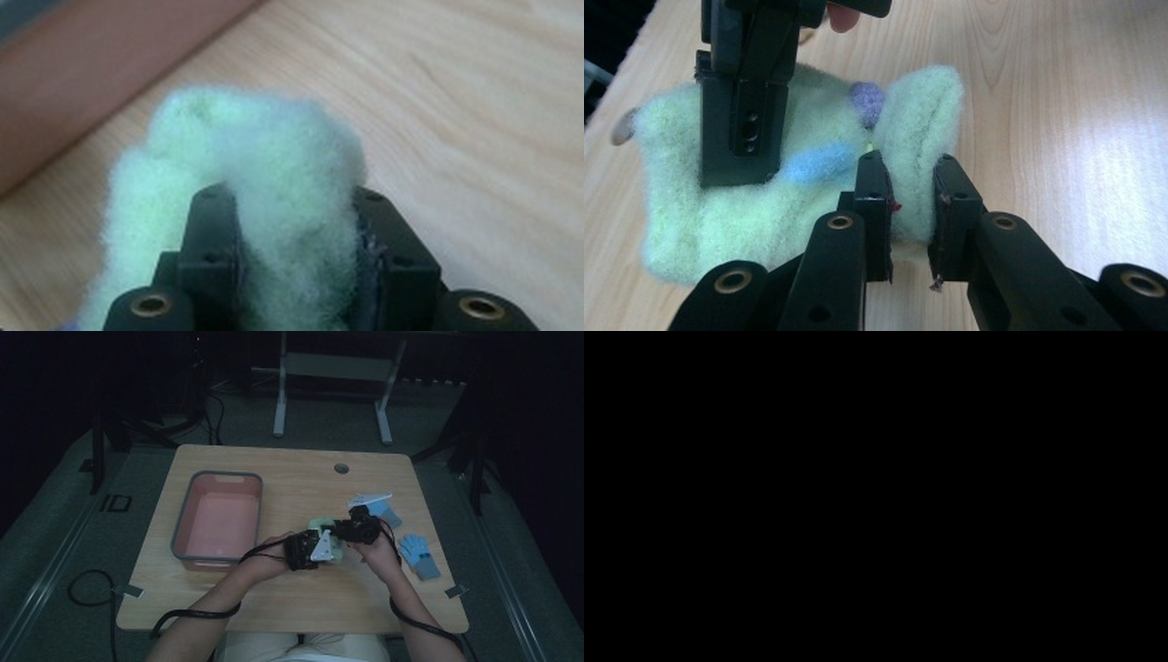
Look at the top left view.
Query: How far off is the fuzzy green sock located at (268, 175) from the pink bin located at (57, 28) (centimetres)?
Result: roughly 17.7cm
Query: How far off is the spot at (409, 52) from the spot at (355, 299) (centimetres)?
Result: roughly 20.0cm
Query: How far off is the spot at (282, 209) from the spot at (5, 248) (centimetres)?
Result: roughly 20.6cm
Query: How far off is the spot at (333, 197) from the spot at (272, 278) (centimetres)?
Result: roughly 1.7cm
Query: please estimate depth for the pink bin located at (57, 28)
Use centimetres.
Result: Maybe 21.8cm.
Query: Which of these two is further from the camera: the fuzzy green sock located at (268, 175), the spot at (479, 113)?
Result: My answer is the spot at (479, 113).
